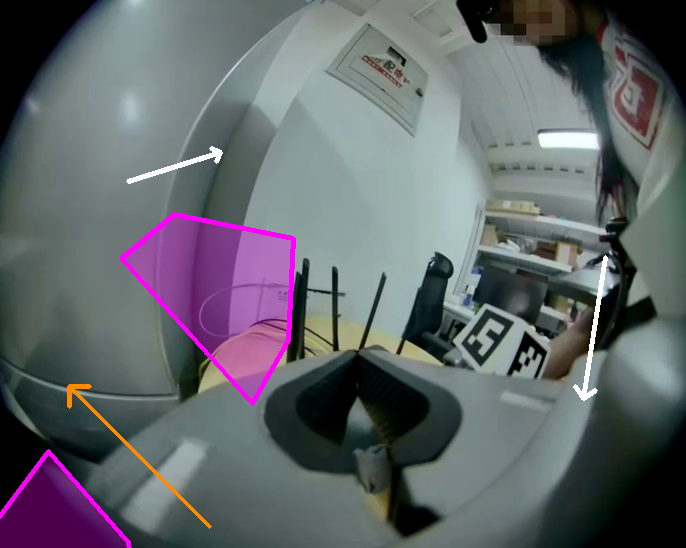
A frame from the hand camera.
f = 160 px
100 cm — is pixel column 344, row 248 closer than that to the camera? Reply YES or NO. YES
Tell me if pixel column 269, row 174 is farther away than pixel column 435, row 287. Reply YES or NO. NO
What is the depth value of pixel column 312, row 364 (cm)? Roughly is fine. 9 cm from the camera.
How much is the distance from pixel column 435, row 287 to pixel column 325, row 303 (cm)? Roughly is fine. Approximately 89 cm.
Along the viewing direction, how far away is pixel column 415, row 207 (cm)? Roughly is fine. About 68 cm.
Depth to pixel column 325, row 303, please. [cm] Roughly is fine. Maybe 57 cm.
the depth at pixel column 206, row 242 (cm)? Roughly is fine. Pixel column 206, row 242 sits about 48 cm away.
